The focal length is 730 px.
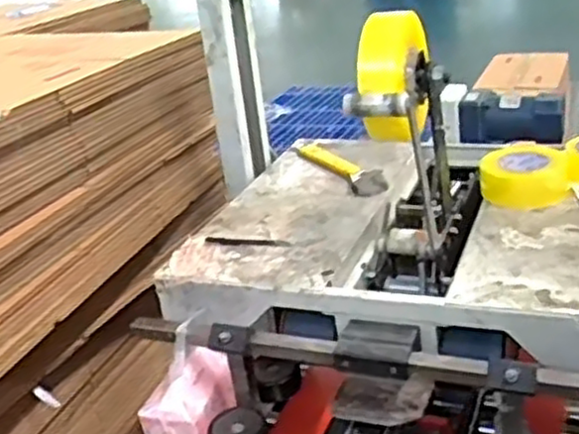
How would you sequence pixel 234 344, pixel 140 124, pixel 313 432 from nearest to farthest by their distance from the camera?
1. pixel 234 344
2. pixel 313 432
3. pixel 140 124

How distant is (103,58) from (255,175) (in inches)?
13.33

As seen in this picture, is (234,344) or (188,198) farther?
(188,198)

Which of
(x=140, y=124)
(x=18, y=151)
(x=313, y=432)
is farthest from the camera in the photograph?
(x=140, y=124)

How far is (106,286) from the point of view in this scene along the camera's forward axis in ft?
4.169

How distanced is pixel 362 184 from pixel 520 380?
1.613 ft

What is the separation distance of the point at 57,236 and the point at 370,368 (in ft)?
1.734

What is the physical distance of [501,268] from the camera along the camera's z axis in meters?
0.954

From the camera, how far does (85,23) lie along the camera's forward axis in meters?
2.061

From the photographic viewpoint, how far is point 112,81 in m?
1.255

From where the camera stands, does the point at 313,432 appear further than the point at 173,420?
Yes

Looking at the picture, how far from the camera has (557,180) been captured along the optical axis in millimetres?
1129

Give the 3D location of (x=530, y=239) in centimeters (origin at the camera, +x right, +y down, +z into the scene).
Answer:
(34.1, 3.2, 101.3)

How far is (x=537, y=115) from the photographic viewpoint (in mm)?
1323

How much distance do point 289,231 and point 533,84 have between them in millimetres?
1584

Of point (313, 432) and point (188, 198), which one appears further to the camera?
point (188, 198)

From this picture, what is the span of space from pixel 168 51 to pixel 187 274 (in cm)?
49.1

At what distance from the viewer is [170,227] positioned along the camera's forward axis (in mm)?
1417

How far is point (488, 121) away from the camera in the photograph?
4.481ft

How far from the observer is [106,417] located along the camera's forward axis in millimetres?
1371

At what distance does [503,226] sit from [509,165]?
14.9cm

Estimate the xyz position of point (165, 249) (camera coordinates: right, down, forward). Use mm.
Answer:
(-232, 58, 1411)

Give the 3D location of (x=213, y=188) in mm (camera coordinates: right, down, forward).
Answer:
(-151, -59, 1494)
